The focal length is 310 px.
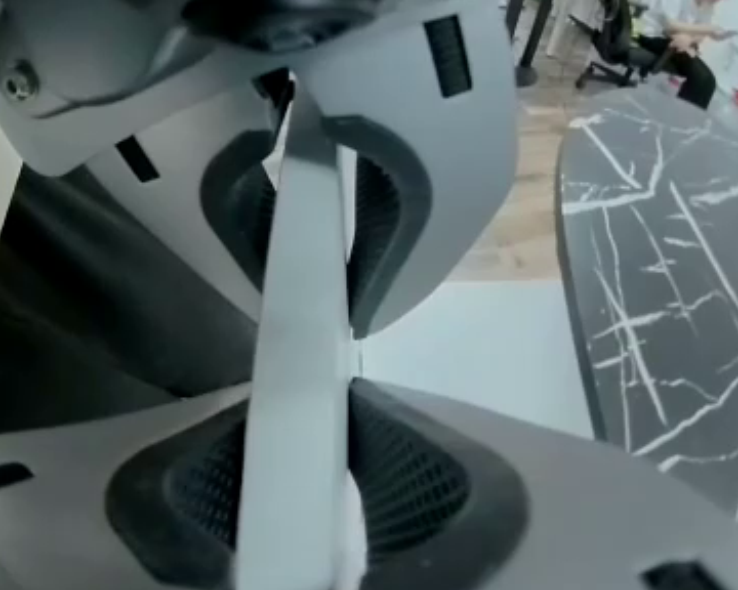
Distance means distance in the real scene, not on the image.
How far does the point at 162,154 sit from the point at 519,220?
1246 mm

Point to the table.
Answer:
[708,310]

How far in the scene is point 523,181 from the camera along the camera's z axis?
3.942ft

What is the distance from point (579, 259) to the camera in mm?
236

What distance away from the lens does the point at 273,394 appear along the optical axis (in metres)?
0.067

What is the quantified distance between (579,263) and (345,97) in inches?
9.76

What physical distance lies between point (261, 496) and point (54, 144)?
102mm

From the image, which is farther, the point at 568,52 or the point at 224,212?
the point at 568,52

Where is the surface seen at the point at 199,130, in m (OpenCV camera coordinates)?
(-0.042, -0.040, 0.063)

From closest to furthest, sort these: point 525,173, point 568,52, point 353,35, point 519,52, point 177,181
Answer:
point 353,35 → point 177,181 → point 525,173 → point 519,52 → point 568,52

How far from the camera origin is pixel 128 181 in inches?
2.73

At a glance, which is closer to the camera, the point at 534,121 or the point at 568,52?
the point at 534,121

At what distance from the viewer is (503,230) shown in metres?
1.092

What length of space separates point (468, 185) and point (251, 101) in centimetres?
6.3

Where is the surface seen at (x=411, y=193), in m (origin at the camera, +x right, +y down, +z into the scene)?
(0.012, -0.028, 0.086)

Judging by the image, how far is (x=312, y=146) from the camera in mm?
83

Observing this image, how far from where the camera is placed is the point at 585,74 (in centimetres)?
159.7

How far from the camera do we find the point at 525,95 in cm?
148.1
